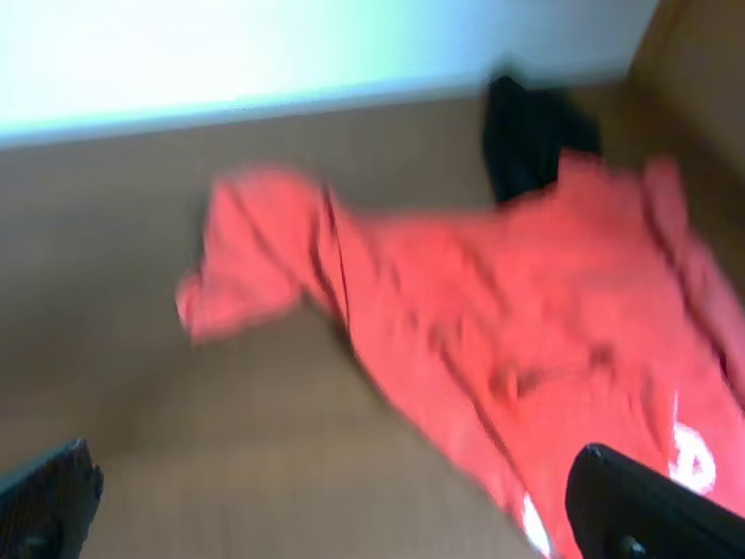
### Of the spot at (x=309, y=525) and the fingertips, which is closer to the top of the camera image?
The fingertips are nearer the top of the camera image than the spot at (x=309, y=525).

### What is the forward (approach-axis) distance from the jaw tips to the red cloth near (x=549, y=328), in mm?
About 319mm along the axis.

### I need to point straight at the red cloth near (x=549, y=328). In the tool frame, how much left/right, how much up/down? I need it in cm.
You'd move 19.0cm to the right and 15.3cm down.

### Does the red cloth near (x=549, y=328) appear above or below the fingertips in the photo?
In the photo, the red cloth near (x=549, y=328) is above the fingertips.

